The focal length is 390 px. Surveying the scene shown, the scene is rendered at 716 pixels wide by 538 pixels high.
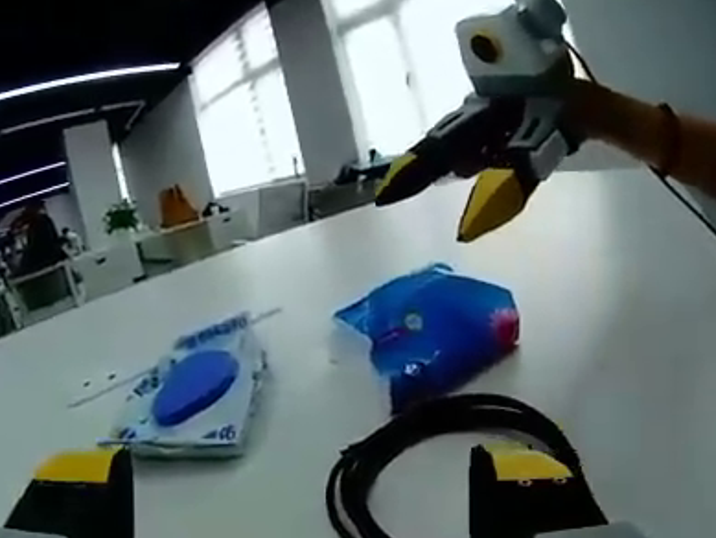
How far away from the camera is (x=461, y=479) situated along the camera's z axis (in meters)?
0.18

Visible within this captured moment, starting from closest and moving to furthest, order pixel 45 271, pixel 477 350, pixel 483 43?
pixel 483 43
pixel 477 350
pixel 45 271

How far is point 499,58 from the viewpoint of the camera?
233 millimetres

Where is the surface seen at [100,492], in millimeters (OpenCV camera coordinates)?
(-58, 53, 66)

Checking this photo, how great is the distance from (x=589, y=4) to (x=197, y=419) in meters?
2.43

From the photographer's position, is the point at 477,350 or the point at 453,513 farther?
the point at 477,350

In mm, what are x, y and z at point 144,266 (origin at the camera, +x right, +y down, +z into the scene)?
(-1858, -26, 3075)

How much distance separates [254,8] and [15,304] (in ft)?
11.30

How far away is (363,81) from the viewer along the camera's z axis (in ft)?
9.11

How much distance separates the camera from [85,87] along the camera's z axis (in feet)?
11.91

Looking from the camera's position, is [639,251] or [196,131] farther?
[196,131]

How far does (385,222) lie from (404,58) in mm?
2030

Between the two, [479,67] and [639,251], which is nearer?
[479,67]

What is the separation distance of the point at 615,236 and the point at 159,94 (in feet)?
18.53

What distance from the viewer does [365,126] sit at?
9.527 feet

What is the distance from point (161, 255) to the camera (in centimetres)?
304.0

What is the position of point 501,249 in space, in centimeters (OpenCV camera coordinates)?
(22.2, -2.9, 57.6)

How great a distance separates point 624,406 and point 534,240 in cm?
42.9

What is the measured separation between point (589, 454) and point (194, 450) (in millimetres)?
245

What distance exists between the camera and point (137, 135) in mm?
4989

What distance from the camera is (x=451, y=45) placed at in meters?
2.24

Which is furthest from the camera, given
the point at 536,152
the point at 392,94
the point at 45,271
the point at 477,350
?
the point at 392,94

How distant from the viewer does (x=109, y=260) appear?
2689mm
